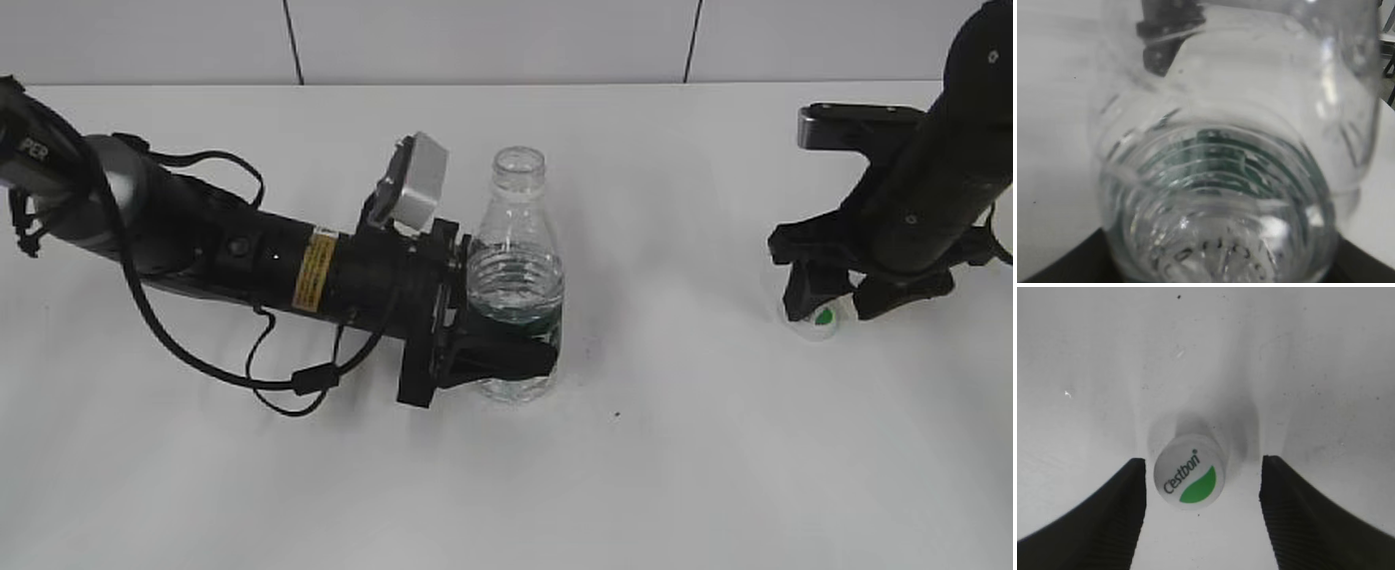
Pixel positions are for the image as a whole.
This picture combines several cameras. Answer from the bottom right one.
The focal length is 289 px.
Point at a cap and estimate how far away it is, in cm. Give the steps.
Location: (1189, 479)
Edges: (1164, 499), (1218, 445)
Size in pixels = √((1218 − 1164)² + (499 − 445)²) = 76 px
True size ≈ 3.2 cm
Distance = focal length × true size ÷ size in pixels = 289 × 3.2 ÷ 76 = 12.2 cm
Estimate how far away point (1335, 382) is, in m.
0.115
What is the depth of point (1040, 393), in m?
0.130
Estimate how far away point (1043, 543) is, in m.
0.065
